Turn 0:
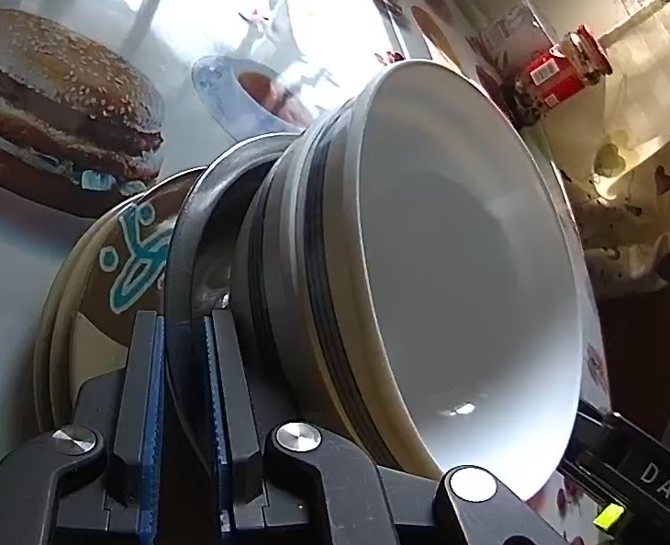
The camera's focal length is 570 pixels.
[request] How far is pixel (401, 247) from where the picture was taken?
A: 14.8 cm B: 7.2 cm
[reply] A
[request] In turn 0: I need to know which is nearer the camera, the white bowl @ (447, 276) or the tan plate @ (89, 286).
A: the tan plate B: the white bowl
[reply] A
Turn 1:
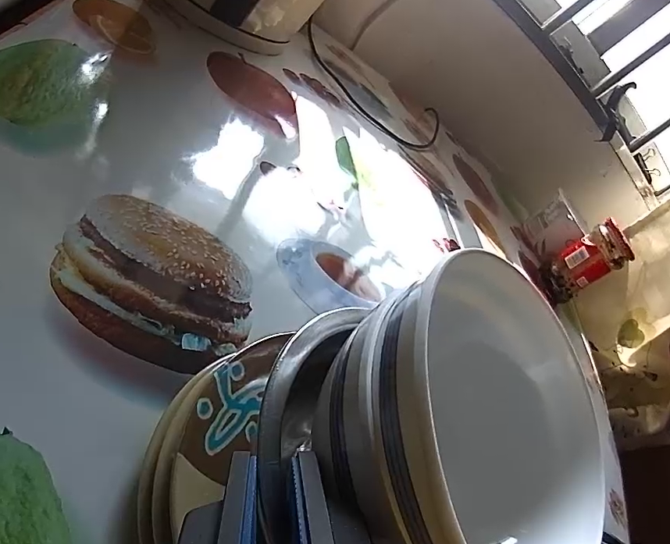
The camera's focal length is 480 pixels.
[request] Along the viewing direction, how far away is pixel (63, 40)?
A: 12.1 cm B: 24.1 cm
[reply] B
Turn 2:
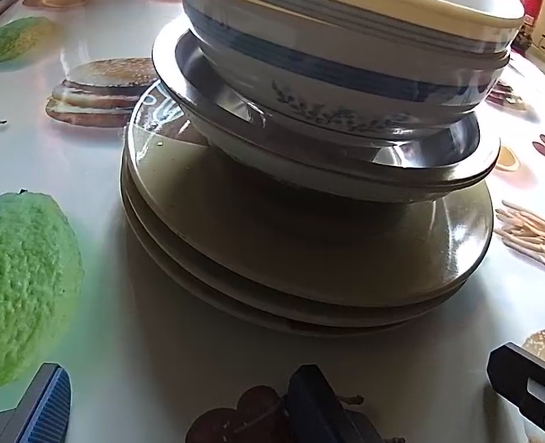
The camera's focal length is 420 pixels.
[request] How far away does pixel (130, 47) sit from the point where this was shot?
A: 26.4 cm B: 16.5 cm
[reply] A
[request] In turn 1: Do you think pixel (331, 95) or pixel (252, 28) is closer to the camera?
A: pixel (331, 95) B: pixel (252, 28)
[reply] B
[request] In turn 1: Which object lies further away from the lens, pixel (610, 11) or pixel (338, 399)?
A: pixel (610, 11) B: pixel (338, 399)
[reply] A
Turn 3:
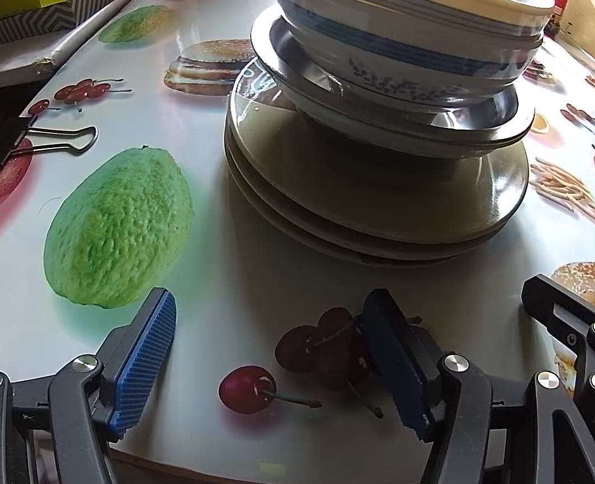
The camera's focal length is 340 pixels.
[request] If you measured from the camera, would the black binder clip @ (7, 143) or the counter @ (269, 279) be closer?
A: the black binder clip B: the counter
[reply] B
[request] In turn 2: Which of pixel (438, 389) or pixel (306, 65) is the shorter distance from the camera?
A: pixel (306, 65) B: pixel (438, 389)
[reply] A
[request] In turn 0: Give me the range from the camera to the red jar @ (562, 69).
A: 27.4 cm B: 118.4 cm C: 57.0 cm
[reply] C
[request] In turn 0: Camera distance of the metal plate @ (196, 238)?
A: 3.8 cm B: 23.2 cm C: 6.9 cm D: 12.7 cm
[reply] D
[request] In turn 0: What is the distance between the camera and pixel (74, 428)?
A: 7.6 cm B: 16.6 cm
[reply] A
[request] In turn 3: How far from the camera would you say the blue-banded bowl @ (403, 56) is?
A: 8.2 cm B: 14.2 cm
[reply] A
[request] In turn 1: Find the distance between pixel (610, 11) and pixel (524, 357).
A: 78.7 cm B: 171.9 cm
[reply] A
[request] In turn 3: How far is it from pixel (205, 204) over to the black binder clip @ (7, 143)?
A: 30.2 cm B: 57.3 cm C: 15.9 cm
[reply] C
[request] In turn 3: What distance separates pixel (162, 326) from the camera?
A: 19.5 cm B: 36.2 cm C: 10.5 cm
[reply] C
